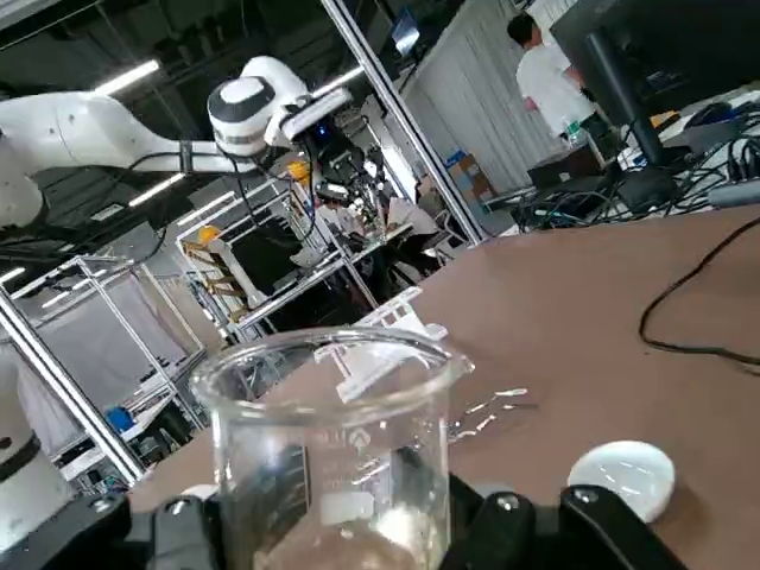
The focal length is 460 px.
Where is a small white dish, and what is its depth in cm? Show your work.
Pixel: (634, 469)
Edge pixels: (587, 453), (671, 494)
Size in the image = sqrt((671 - 587)^2 + (494 - 453)^2) = 93 px
Real size: about 6.2 cm
Distance = focal length * real size / size in the image = 460 * 6.2 / 93 = 30.7 cm
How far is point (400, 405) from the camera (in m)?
0.093
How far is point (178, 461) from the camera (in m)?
1.108
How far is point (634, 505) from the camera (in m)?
0.280
